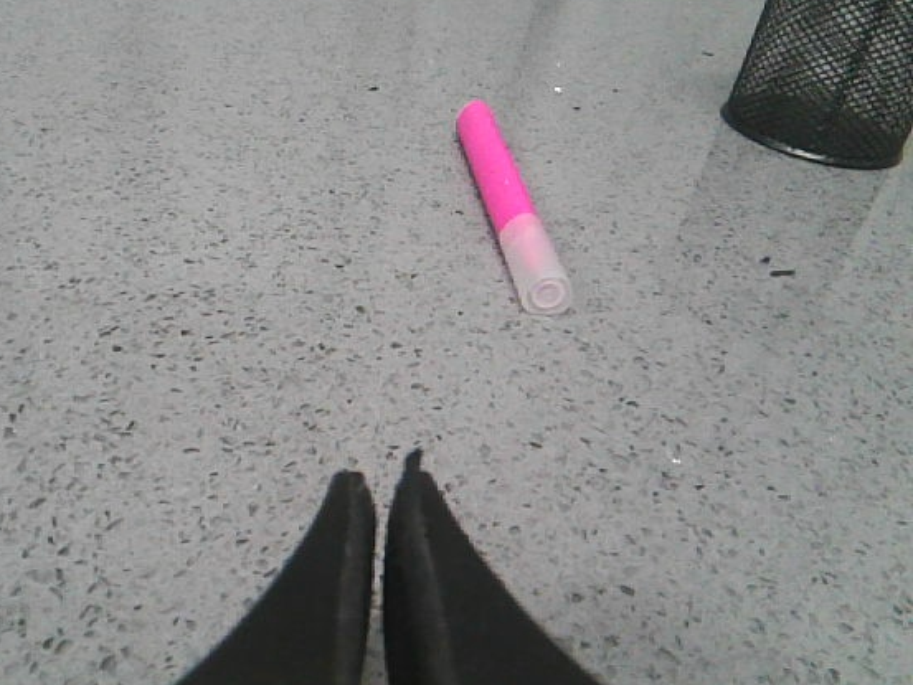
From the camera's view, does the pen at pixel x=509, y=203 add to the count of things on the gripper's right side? yes
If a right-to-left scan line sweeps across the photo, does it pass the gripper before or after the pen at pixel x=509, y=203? after
